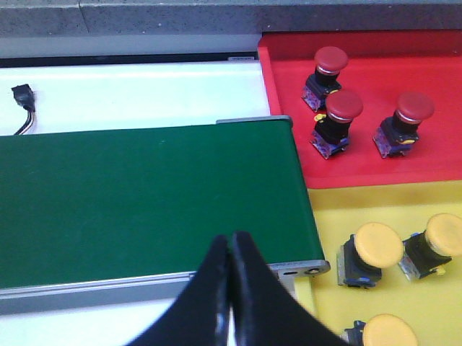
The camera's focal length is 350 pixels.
- How should I move, left or right, to get my gripper in line with the red tray near [376, 155]?
- right
- Would the hand remain short of the yellow tray near [332, 216] following a 50 cm forward move along its axis?
- no
- Is the green belt near [145, 197] found on the right side of the jaws from the camera's view?
- no
